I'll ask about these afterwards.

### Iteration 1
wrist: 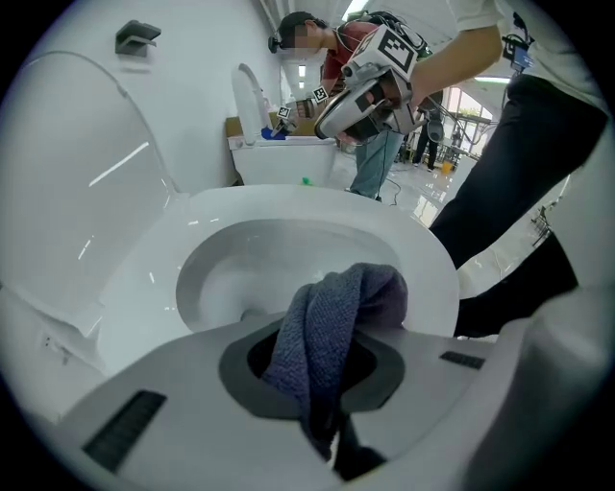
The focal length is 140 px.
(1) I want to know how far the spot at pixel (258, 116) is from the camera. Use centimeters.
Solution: 83.4 centimeters
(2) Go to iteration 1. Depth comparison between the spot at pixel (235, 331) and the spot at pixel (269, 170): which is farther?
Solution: the spot at pixel (269, 170)

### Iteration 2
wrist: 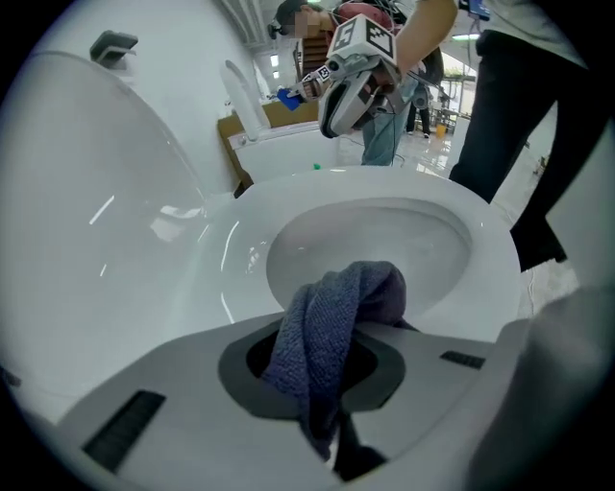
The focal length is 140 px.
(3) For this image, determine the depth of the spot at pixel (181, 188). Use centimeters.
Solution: 18.5 centimeters
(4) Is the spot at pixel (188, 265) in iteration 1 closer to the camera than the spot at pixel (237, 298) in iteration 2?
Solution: nope
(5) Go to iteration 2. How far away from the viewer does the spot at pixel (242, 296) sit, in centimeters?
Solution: 14.0 centimeters
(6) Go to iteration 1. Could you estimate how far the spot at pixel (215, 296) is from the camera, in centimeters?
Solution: 29.3 centimeters
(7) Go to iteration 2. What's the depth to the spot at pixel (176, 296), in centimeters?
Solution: 12.6 centimeters
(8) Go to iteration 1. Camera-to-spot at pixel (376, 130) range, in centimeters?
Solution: 19.5 centimeters
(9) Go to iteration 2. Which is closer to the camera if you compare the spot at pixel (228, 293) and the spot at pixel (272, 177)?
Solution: the spot at pixel (228, 293)
